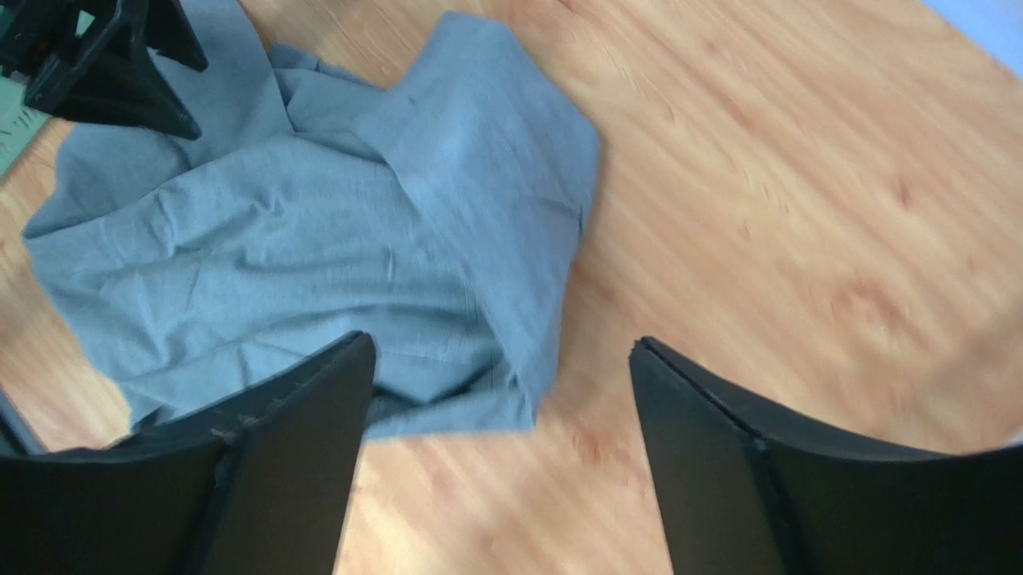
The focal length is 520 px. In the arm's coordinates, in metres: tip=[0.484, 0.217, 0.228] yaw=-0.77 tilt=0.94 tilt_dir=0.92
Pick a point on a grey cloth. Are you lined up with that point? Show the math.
Grey cloth: at (364, 208)
Spot straight below the gripper: (551, 327)
Gap right in the image: about -0.128 m
Gap up in the image: about 0.080 m
Image right, in the arm's axes = (cos(yaw), sin(yaw)) = (cos(-0.77), sin(-0.77)) = (0.718, -0.696)
Image up, in the arm's axes = (-sin(yaw), cos(yaw)) = (0.696, 0.718)
Move = gap right * image right + gap up * image up = -0.128 * (0.718, -0.696) + 0.080 * (0.696, 0.718) = (-0.036, 0.147) m
Target = tip + move = (0.484, 0.217) + (-0.036, 0.147) = (0.448, 0.364) m
Distance to move = sqrt((-0.036)^2 + 0.147^2) = 0.151 m
Lined up (within 0.02 m)? 0.151 >= 0.02, so no
